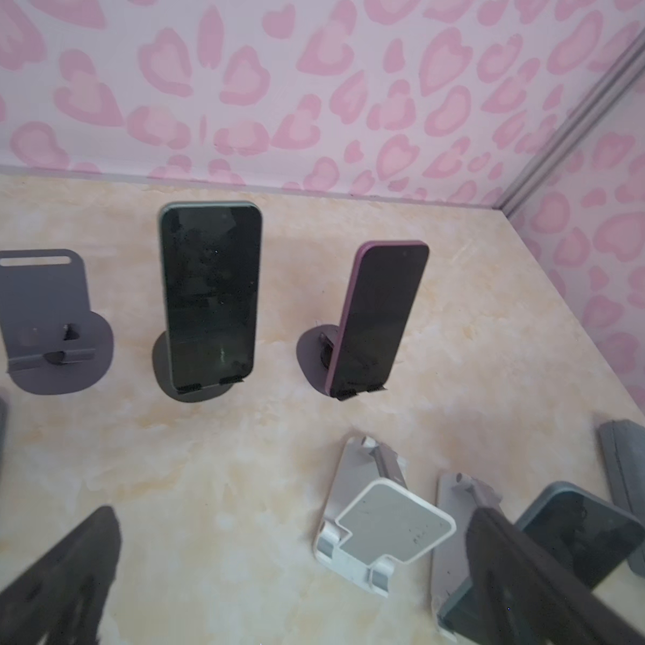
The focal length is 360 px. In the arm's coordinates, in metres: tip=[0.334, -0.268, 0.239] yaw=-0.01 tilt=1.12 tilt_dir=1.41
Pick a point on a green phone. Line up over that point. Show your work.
Green phone: at (209, 296)
Spot straight below the gripper: (200, 580)
Gap right in the image ≈ -0.027 m, ignoring height (the point only appears right of the landing spot because of the viewpoint)
Gap up in the image ≈ 0.160 m
Image right, in the arm's axes = (cos(yaw), sin(yaw)) = (cos(-0.01), sin(-0.01)) = (1.000, -0.010)
Image up, in the arm's axes = (-sin(yaw), cos(yaw)) = (0.010, 1.000)
Move = gap right × image right + gap up × image up = -0.027 × (1.000, -0.010) + 0.160 × (0.010, 1.000) = (-0.025, 0.160) m
Goal = tip + move = (0.334, -0.268) + (-0.025, 0.160) = (0.309, -0.108) m
Length of the move = √((-0.025)² + 0.160²) = 0.162 m
Lined up to begin with (within 0.02 m)? 0.162 ≥ 0.02, so no
